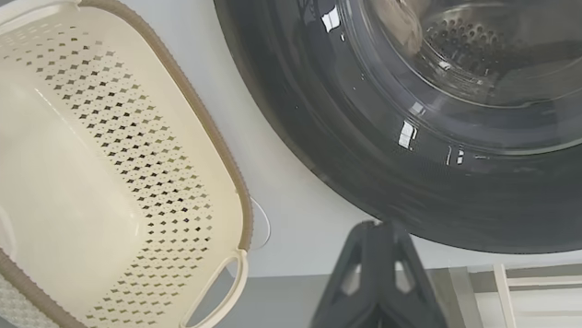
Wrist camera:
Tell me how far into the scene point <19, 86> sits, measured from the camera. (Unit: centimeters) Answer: Around 48.0cm.
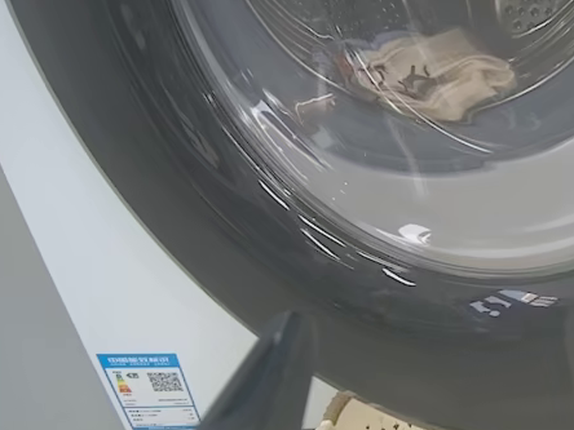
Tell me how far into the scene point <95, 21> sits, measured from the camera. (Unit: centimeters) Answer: Around 37.9cm.
